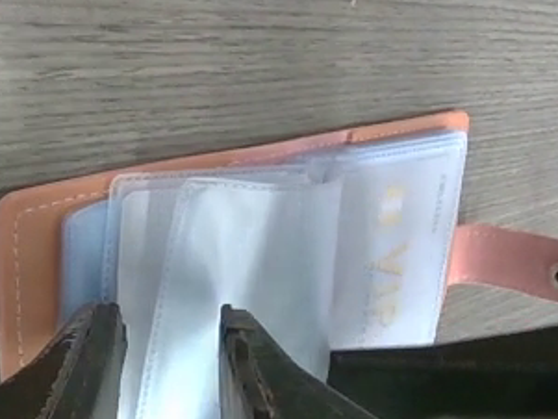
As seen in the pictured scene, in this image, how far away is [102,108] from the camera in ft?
0.46

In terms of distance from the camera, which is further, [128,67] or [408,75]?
[408,75]

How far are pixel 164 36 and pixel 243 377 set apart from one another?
0.07 metres

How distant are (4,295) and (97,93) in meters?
0.04

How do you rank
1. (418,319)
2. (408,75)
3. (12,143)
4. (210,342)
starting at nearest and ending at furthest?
(12,143) → (210,342) → (408,75) → (418,319)

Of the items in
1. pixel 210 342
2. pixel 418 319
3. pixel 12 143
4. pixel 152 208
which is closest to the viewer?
pixel 12 143

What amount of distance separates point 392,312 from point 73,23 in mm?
134

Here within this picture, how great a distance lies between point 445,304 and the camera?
10.55 inches

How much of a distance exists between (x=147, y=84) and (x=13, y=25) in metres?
0.03

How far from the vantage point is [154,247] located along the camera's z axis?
0.505 ft

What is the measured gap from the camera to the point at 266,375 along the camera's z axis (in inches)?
4.04

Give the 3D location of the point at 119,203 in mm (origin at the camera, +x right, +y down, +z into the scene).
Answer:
(-33, -1, 146)

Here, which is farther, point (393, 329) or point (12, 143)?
point (393, 329)

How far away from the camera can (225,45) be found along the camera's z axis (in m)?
0.16

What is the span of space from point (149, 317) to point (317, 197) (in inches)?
2.04

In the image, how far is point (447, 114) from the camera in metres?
0.23

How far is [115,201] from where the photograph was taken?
0.477 feet

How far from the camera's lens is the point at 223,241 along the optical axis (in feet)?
0.54

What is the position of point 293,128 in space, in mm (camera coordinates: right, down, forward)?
(3, -20, 183)

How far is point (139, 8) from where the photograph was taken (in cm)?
14.0

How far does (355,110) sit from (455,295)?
102mm

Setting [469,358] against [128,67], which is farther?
[469,358]

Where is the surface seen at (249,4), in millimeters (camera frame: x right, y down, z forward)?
(-7, -45, 161)
